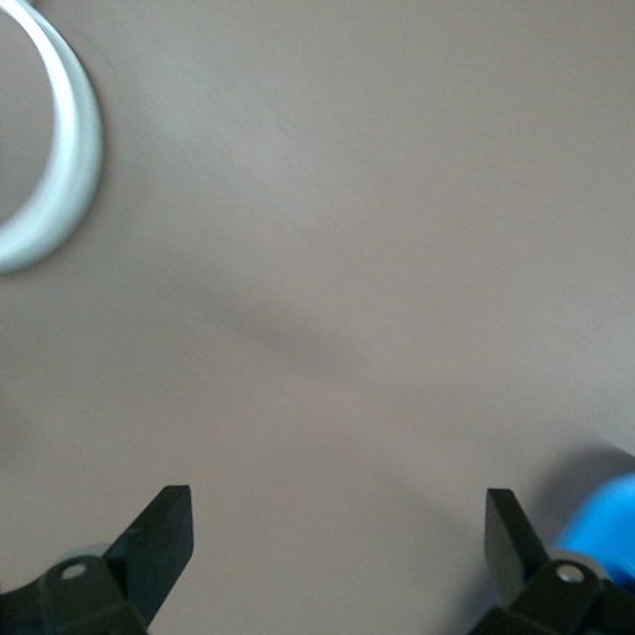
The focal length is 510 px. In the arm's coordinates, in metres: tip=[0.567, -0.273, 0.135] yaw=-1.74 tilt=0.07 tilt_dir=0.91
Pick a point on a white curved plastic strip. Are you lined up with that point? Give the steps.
White curved plastic strip: at (50, 214)
Where the gripper would land: (367, 414)
Error right in the image ≈ -0.179 m
Error up in the image ≈ 0.120 m
Image right, in the arm's axes = (cos(yaw), sin(yaw)) = (cos(-1.74), sin(-1.74)) = (-0.168, -0.986)
Image up, in the arm's axes = (-sin(yaw), cos(yaw)) = (0.986, -0.168)
Move = error right * image right + error up * image up = -0.179 * (-0.168, -0.986) + 0.120 * (0.986, -0.168) = (0.148, 0.156) m
Target = tip + move = (0.567, -0.273) + (0.148, 0.156) = (0.715, -0.117) m
Distance to move = sqrt(0.148^2 + 0.156^2) = 0.215 m
Lined up (within 0.02 m)? 0.215 >= 0.02, so no
